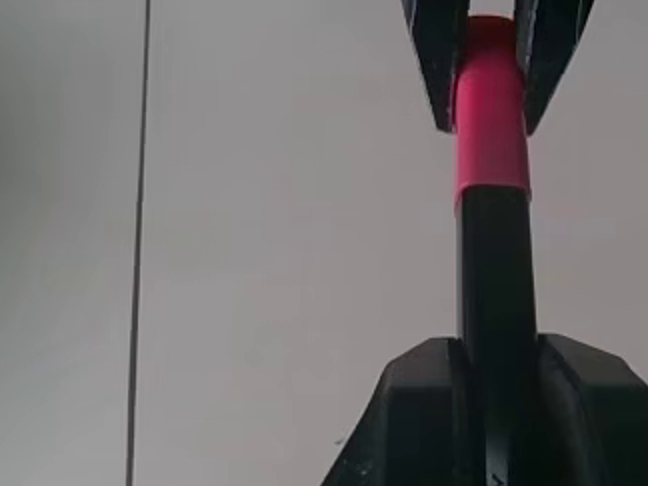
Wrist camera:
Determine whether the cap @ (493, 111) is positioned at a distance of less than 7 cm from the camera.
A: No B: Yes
A: No
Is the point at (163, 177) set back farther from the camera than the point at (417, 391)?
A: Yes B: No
A: Yes
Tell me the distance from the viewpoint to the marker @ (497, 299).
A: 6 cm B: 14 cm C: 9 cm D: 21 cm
C: 9 cm
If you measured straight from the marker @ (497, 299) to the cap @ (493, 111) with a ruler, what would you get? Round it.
3 cm
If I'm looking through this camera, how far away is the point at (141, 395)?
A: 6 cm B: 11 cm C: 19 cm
C: 19 cm
